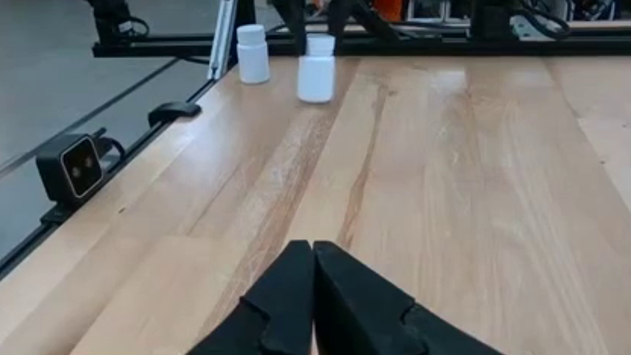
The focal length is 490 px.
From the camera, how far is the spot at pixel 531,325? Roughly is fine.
approx. 28 centimetres
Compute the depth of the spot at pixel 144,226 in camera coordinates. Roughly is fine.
approx. 37 centimetres
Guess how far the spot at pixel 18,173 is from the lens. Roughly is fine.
approx. 204 centimetres
